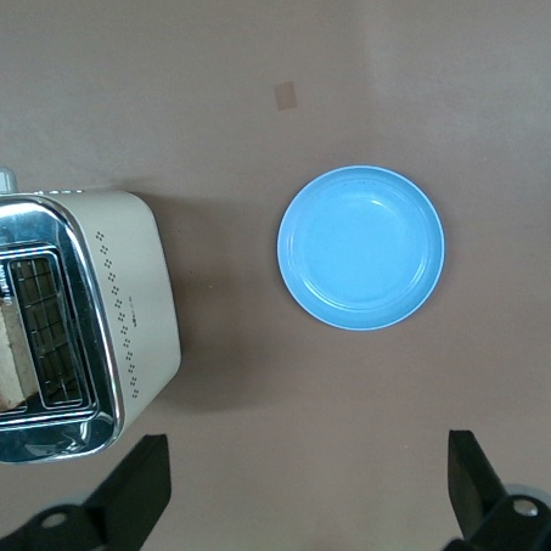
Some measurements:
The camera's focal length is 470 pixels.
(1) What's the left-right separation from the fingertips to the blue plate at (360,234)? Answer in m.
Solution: right by 0.032m
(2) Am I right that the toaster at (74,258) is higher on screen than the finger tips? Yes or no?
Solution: yes
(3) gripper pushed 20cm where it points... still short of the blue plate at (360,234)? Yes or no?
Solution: yes
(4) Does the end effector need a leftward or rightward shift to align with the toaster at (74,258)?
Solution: left
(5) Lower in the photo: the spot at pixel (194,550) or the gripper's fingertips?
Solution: the spot at pixel (194,550)
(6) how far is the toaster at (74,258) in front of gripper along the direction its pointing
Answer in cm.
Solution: approx. 24.7cm
